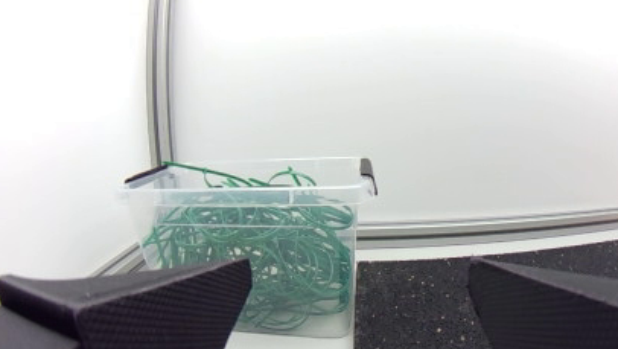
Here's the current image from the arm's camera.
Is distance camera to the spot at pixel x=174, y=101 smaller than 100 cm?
yes
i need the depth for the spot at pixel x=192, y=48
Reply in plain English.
From the viewpoint of this photo, the spot at pixel x=192, y=48 is 62.5 cm away.
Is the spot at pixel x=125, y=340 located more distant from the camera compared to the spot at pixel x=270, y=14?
no
